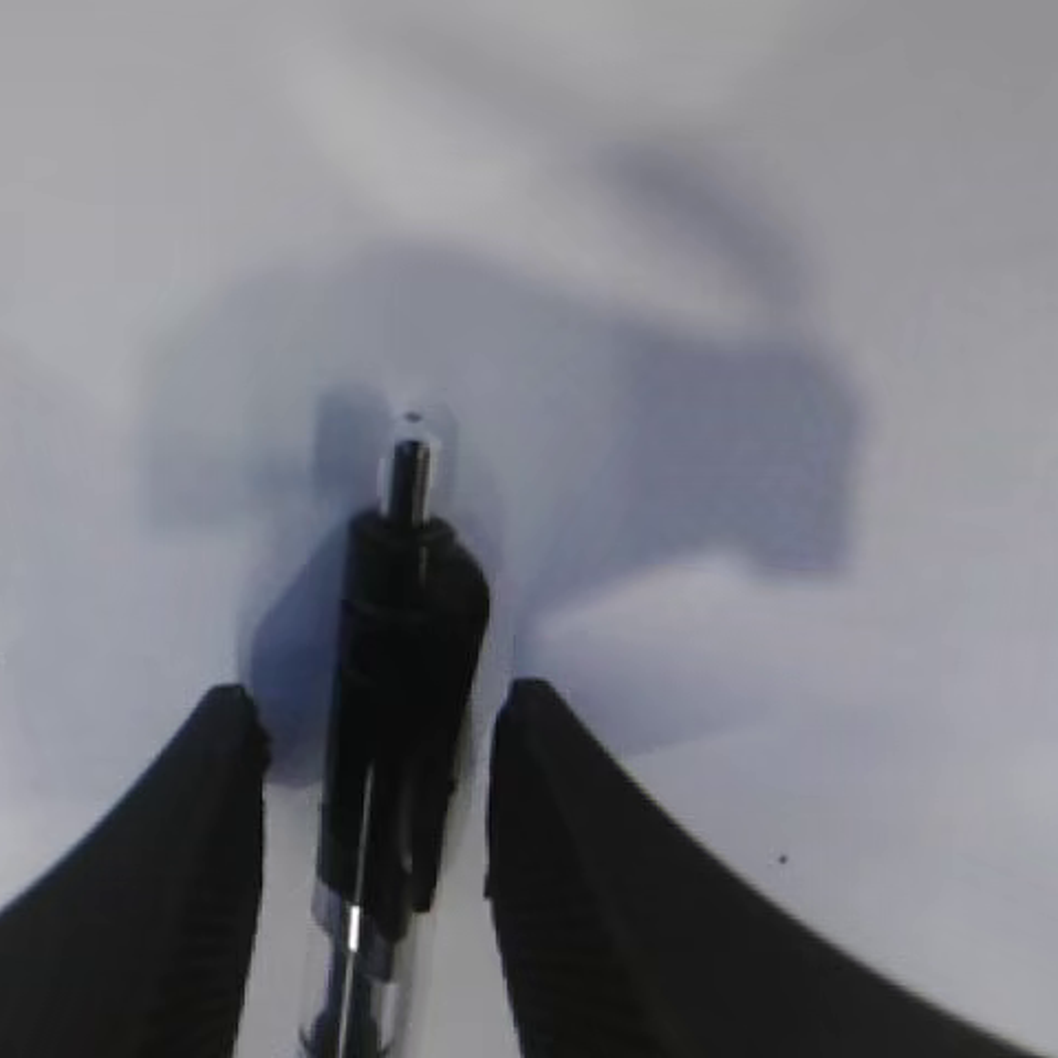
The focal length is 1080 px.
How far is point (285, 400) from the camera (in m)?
0.115
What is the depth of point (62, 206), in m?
0.109
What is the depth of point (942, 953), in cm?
13.8
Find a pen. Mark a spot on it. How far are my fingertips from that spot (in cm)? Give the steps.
Where the fingertips would meet: pixel (371, 714), depth ≈ 12.1 cm
Pen: pixel (413, 618), depth ≈ 11.2 cm
Ahead = object depth - fingertip depth = 11.2 - 12.1 = -0.9 cm
Right of the fingertips ≈ 0.4 cm
Down from the fingertips ≈ -1.2 cm
Straight-line distance = √(ahead² + right² + down²) = √((-0.9)² + 0.4² + (-1.2)²) = 1.6 cm
